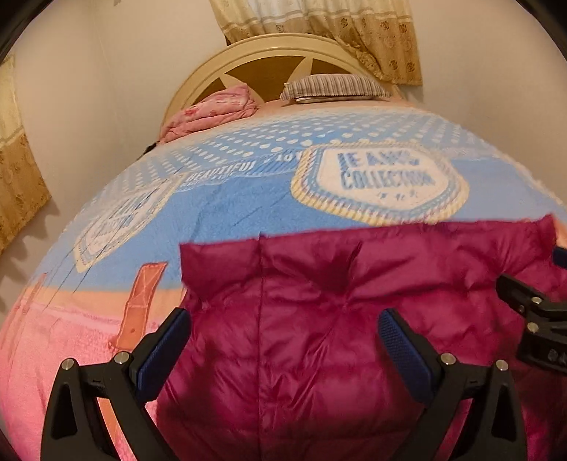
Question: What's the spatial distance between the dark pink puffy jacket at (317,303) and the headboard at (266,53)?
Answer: 167.5 centimeters

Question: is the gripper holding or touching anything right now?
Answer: no clear grip; maroon quilted fabric is right by the fingers

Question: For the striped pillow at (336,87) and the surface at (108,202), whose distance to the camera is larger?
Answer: the striped pillow at (336,87)

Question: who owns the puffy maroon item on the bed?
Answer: can't tell from the photo

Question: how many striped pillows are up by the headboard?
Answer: There's one striped pillow by the headboard.

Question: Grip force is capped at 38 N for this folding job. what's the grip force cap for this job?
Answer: The grip force cap is 38 N.

